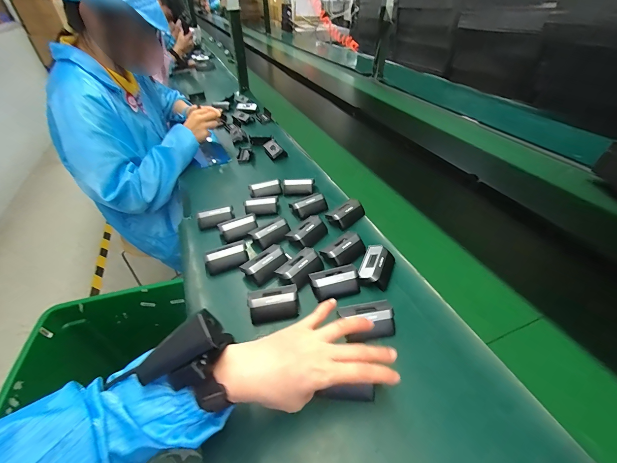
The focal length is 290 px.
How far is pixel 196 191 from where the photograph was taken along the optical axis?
788 mm

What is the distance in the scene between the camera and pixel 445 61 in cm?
145.7

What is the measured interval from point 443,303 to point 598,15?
111.8cm

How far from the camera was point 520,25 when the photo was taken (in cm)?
106.5

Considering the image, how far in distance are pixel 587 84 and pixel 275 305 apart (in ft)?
4.133

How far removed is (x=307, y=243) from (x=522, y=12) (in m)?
1.253

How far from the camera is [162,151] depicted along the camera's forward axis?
741 mm

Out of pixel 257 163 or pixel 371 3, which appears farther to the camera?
pixel 371 3

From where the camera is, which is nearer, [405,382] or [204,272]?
[405,382]

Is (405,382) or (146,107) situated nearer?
(405,382)

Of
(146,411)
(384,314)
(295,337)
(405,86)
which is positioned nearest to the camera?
(146,411)

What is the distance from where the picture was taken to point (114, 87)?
69.2 centimetres

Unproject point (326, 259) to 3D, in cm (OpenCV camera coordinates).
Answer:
(3.1, 4.9, 48.8)

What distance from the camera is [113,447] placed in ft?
0.762

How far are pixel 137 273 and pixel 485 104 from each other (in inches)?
62.23

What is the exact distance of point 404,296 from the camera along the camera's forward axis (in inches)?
17.10

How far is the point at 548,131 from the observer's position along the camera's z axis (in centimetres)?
99.6

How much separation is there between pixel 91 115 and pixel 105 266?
1.197 metres

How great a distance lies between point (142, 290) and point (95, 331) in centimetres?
14.4

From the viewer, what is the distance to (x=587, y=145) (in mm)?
900

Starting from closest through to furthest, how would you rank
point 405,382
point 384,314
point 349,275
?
point 405,382 → point 384,314 → point 349,275

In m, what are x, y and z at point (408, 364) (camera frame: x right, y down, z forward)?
(0.125, 0.166, 0.356)

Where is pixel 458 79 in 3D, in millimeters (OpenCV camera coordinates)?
(741, -754, 1412)
